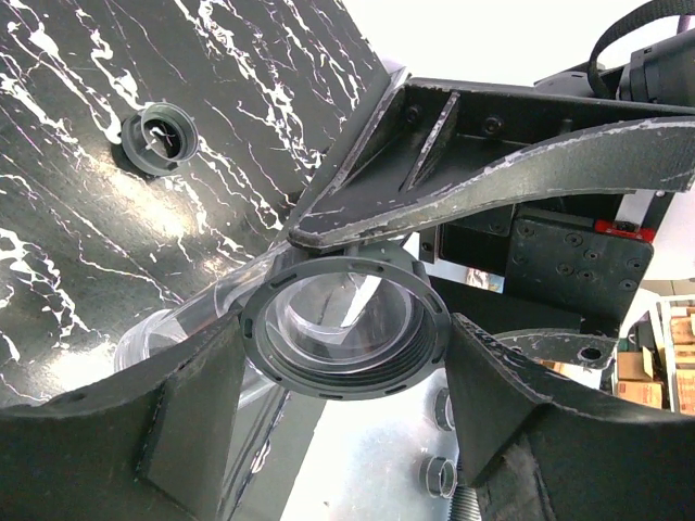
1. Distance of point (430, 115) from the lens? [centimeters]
16 cm
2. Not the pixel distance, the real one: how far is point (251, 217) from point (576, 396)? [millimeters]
406 mm
